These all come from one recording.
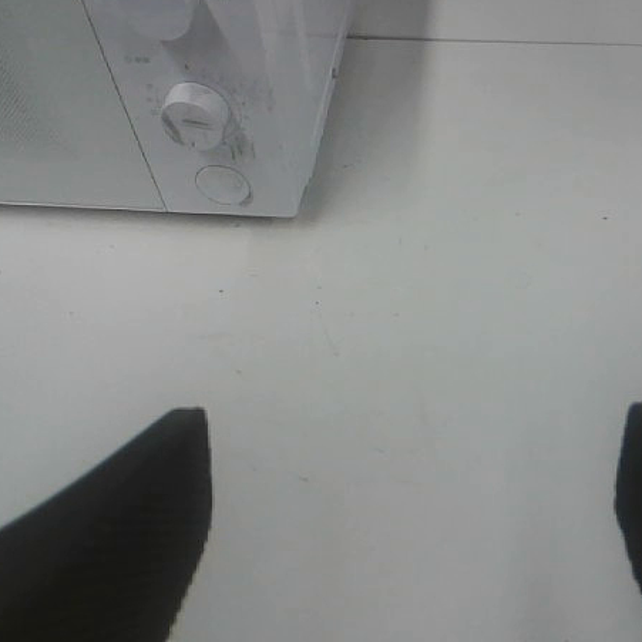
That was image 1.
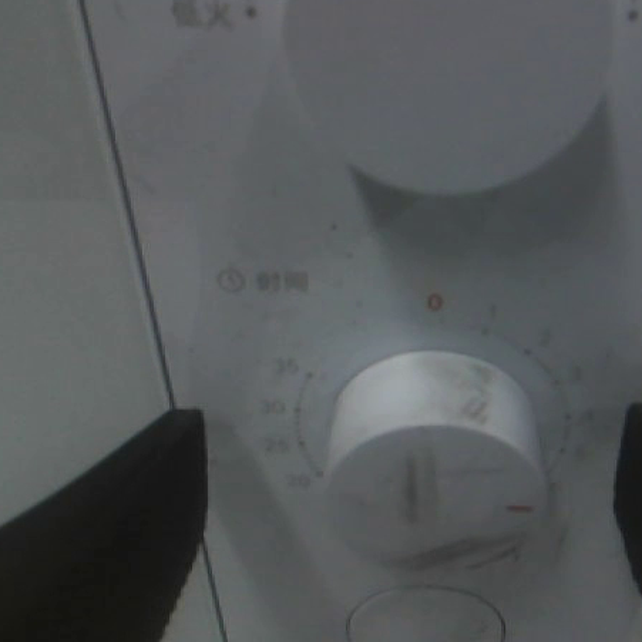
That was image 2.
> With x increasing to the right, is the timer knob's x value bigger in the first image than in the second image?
no
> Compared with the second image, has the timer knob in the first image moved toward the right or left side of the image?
left
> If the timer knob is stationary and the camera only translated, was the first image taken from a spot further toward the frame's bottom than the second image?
yes
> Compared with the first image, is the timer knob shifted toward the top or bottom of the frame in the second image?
bottom
